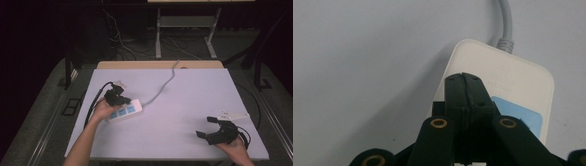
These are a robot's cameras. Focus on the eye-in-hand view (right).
### Distance from camera to the spot at pixel <561, 82>: does it exceed 8.3 cm?
yep

### depth of the spot at pixel <538, 127>
12.0 cm

### How far does the camera sit from the blue sockets at <529, 116>?
12.2 cm

### Pick the farther one: the spot at pixel <368, 120> or the spot at pixel <563, 76>.
the spot at pixel <563, 76>

